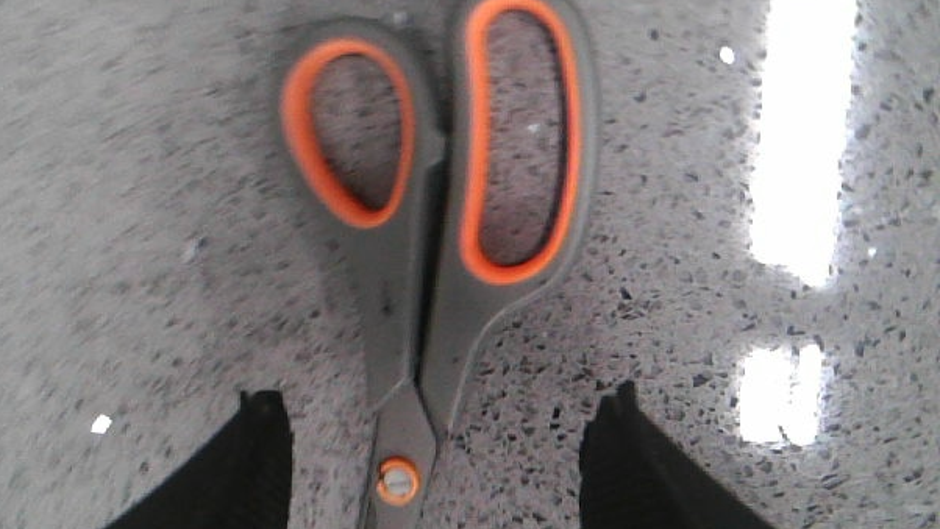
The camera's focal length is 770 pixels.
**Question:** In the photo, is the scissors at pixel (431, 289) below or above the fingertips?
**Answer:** Above.

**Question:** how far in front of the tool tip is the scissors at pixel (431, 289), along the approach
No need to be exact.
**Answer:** ~3 in.

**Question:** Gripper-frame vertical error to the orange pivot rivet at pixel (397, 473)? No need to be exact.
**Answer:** Down 2 in.

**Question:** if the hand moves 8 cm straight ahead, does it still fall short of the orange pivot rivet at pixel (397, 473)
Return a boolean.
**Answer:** False

